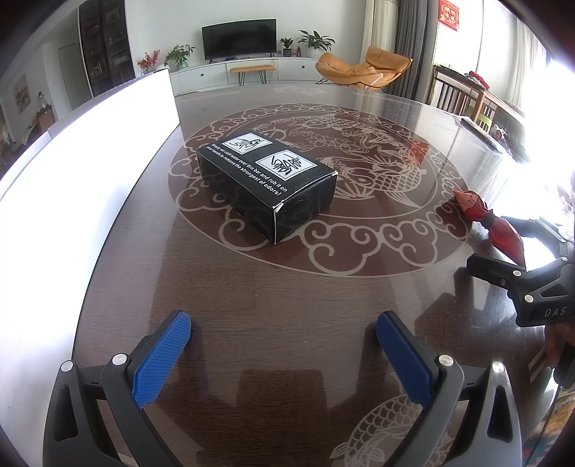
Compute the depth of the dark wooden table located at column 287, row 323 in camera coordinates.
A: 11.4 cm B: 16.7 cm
A: 11.4 cm

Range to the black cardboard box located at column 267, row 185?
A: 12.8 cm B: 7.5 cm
A: 12.8 cm

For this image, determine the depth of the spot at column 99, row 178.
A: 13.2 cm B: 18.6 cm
A: 13.2 cm

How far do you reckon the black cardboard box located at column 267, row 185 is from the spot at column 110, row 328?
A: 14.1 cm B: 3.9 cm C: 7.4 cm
A: 14.1 cm

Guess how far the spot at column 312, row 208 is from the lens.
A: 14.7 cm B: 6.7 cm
A: 14.7 cm

